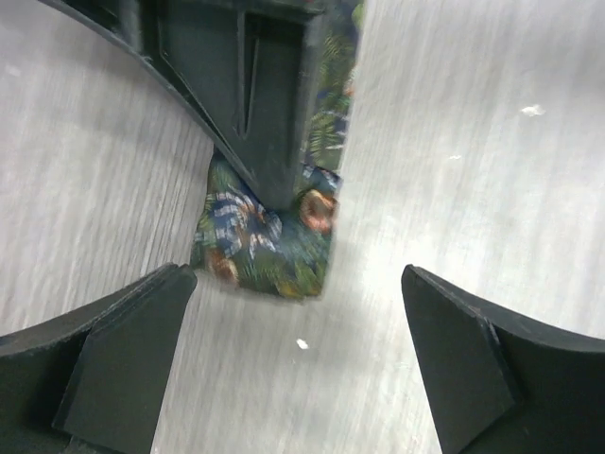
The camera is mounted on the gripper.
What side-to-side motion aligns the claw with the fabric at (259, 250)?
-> Left 1.5 centimetres.
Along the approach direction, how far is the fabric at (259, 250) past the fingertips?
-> 1.2 centimetres.
